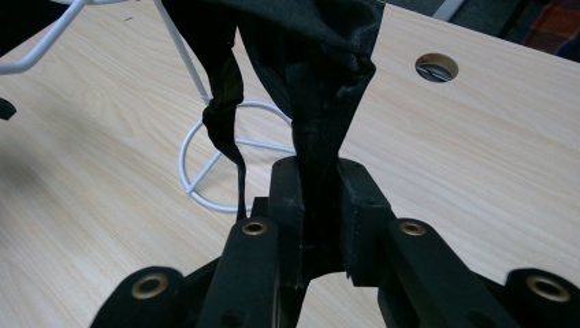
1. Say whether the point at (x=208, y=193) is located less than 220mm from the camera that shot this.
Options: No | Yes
No
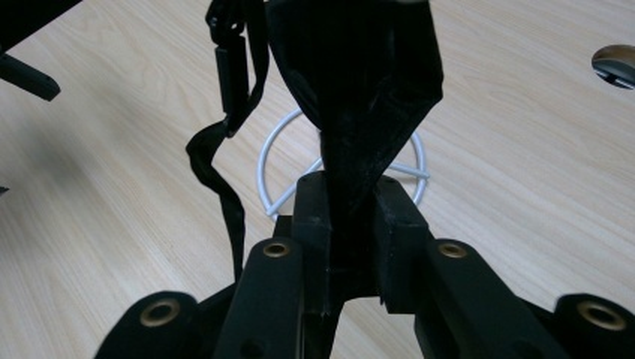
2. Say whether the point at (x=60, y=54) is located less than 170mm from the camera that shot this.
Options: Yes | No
No
